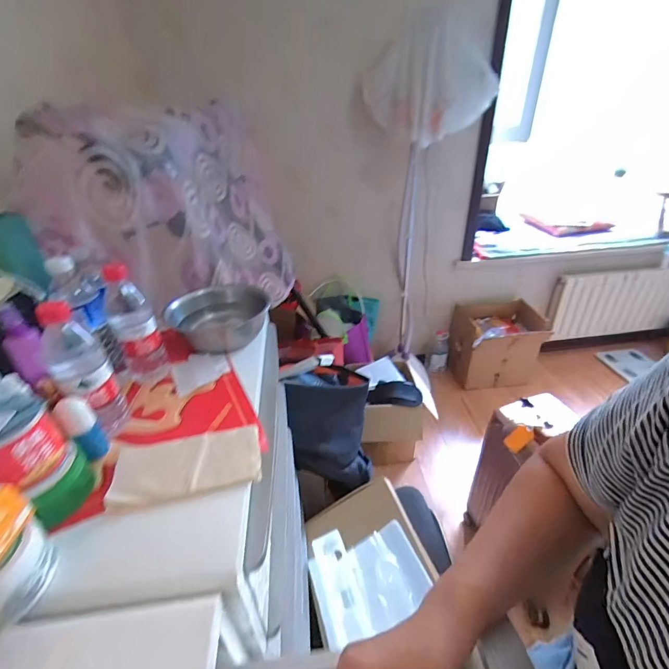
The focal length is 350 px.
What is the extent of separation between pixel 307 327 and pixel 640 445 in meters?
1.45

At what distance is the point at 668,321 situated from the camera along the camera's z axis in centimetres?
211.1

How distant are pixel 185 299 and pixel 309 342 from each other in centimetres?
76.9

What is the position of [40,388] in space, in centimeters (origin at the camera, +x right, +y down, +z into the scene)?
(-37.2, 6.9, 44.8)

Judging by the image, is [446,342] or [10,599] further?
[446,342]

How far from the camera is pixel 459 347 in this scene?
196.1 centimetres

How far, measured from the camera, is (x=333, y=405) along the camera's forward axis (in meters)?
1.13

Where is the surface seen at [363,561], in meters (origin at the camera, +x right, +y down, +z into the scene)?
(0.079, 0.620, 0.968)

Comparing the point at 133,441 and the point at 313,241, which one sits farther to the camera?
the point at 313,241

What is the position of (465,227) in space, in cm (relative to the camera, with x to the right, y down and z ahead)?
(78.9, -64.5, 213.2)

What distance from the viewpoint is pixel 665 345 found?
210.4 cm

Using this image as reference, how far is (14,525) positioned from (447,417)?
70.36 inches

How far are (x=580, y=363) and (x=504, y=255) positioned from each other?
2.961 ft

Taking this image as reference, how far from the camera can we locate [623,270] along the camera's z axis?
6.205 feet

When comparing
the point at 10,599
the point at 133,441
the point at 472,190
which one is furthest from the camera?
the point at 472,190

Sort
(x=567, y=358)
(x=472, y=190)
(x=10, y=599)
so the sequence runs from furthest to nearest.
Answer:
(x=567, y=358) > (x=472, y=190) > (x=10, y=599)

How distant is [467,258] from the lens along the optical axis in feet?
6.11

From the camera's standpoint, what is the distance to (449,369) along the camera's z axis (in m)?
2.06

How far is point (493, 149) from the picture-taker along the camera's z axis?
1.73 m

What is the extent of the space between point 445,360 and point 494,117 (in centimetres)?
121.3

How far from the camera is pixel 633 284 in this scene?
195.3cm

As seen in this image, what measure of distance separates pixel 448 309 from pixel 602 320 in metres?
1.00

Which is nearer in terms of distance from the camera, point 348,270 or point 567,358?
point 348,270
